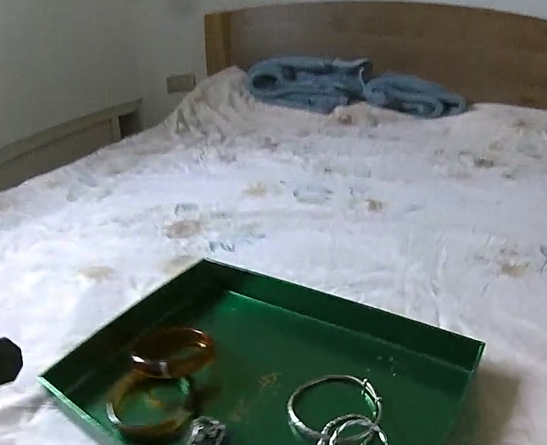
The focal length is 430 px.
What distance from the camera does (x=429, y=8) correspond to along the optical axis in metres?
1.507

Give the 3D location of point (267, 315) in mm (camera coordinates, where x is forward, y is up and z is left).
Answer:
(410, -90, 6)

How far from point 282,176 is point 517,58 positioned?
3.966 feet

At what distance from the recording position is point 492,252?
50.2 centimetres

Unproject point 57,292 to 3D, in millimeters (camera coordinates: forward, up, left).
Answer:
(495, -72, 275)

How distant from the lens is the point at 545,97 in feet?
4.630

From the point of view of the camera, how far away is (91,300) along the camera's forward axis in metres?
0.467

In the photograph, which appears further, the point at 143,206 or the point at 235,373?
the point at 143,206

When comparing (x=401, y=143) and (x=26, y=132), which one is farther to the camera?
(x=26, y=132)

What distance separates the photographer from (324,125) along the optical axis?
4.506 ft

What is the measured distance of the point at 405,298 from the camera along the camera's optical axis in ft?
1.366

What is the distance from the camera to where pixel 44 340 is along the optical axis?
15.94 inches

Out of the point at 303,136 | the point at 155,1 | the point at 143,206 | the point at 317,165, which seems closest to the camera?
the point at 143,206

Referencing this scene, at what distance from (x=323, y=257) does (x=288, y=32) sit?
152.5cm

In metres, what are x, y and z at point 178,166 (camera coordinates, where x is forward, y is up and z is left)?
(1.057, 0.147, 0.237)

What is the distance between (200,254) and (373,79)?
44.11 inches

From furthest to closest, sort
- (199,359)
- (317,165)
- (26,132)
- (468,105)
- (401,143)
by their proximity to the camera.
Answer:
1. (26,132)
2. (468,105)
3. (401,143)
4. (317,165)
5. (199,359)

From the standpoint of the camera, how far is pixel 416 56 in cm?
158.1

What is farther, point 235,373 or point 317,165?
point 317,165

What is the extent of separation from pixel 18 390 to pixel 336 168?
71.7 centimetres

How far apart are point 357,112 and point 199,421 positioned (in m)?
1.274

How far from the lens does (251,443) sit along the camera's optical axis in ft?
0.883

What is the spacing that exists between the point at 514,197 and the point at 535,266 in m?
0.304
